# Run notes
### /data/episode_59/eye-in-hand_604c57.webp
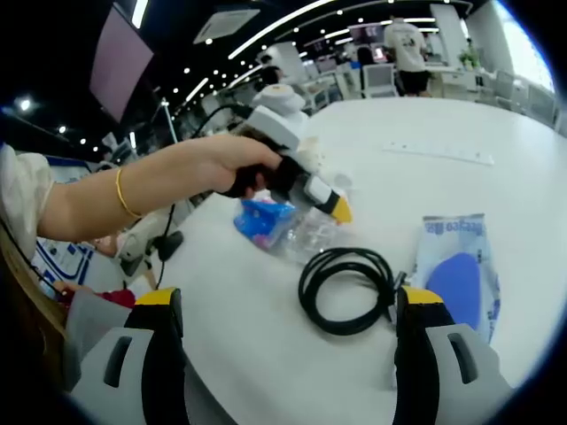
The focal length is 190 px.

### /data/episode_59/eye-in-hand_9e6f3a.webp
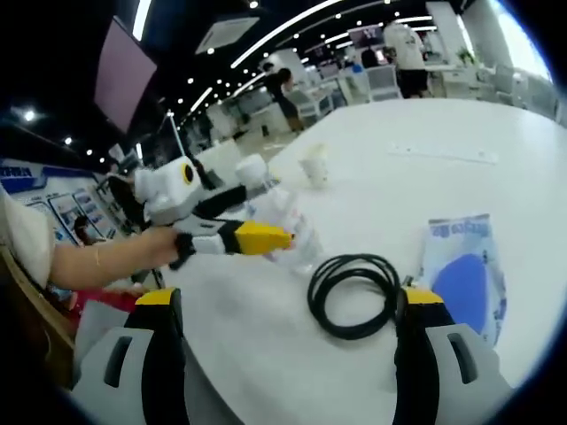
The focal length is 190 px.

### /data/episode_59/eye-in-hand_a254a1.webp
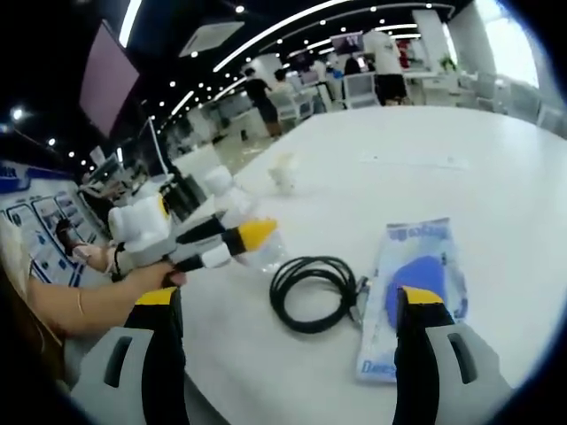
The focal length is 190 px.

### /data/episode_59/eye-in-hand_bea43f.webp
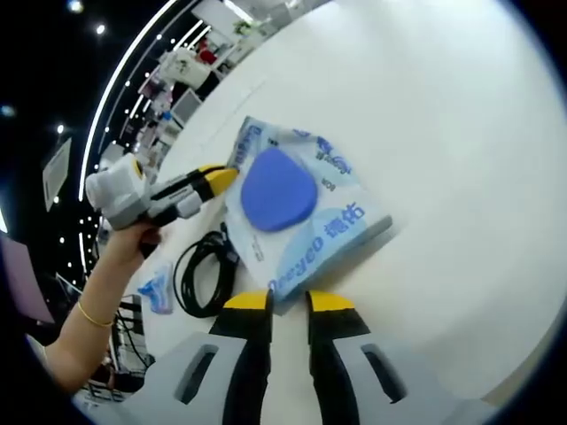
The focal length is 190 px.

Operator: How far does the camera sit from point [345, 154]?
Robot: 5.9 in, roughly.
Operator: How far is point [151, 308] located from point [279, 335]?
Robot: Roughly 14.5 in in a straight line.
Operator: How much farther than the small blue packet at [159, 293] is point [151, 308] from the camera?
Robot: by 1.6 in
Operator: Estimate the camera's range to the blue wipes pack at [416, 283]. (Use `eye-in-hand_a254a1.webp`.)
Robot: Somewhere near 6.6 in.
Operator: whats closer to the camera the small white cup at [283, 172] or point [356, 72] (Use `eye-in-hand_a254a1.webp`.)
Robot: The small white cup at [283, 172] is in front.
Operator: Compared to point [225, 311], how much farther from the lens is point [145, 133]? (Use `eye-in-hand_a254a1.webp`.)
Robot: About 11.2 in.
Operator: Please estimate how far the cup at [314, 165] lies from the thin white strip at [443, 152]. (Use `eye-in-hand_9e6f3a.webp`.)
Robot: Around 12.1 in.
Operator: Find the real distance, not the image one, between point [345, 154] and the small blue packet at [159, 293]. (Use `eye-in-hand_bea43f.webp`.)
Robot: 14.4 in or so.
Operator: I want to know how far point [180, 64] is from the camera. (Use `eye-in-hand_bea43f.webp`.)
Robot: Its depth is about 60.0 in.
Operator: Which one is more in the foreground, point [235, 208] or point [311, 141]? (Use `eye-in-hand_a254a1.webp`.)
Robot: Point [235, 208].
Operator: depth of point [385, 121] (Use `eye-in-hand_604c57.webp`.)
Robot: Maybe 20.4 in.
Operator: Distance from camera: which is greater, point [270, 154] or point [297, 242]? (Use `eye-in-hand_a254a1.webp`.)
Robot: Point [270, 154].
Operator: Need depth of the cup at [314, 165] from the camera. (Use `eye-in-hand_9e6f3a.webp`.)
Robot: I'd estimate 14.7 in.
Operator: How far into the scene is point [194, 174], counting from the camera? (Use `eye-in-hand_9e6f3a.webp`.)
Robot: Maybe 8.5 in.
